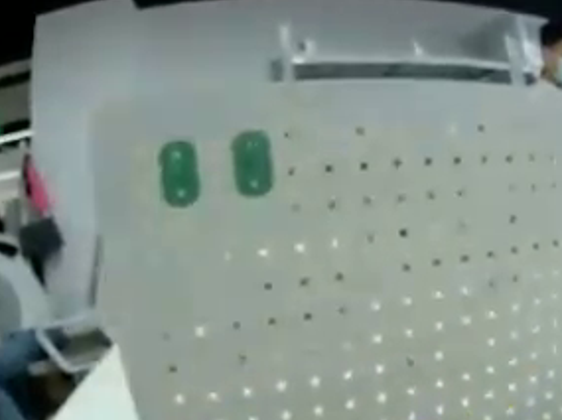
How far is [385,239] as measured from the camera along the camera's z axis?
0.977 feet

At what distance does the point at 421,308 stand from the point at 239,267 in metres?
0.141

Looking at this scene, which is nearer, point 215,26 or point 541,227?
point 541,227

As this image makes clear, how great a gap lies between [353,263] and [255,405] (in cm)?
13.0

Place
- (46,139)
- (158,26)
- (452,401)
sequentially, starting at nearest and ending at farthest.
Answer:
(452,401), (46,139), (158,26)

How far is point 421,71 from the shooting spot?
96.88 inches

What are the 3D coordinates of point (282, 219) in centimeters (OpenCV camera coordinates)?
(0.1, 0.7, 29.0)

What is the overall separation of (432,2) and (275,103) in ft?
10.695

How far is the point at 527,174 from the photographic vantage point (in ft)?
1.022

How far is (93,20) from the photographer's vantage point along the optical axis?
8.184ft

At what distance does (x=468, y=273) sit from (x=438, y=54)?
3.056m

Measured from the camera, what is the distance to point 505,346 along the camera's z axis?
0.312m

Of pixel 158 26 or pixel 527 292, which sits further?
pixel 158 26

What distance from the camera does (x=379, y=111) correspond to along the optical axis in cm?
29.6

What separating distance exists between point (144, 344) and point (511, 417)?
1.087 feet

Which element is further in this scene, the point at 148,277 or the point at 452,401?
the point at 452,401

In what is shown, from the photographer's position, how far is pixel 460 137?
30.4cm

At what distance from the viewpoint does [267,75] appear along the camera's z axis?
9.167 ft

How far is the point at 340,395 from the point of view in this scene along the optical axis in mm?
296

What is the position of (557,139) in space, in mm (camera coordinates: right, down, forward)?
(246, -69, 315)

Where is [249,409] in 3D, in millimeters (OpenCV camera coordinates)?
(-26, 148, 289)

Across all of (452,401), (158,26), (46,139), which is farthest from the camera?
(158,26)
